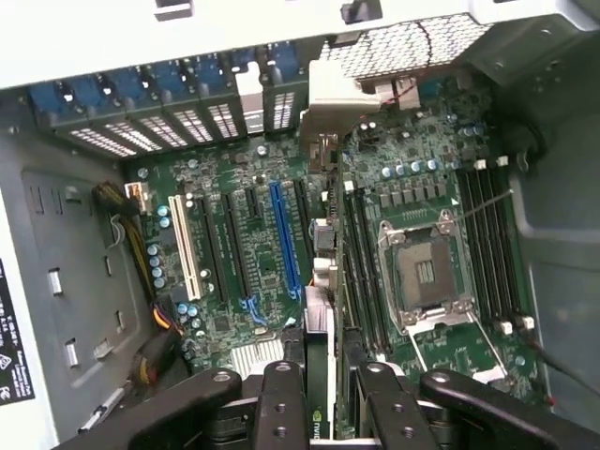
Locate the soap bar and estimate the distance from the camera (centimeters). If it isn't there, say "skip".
skip
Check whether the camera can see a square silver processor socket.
yes
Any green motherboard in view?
yes
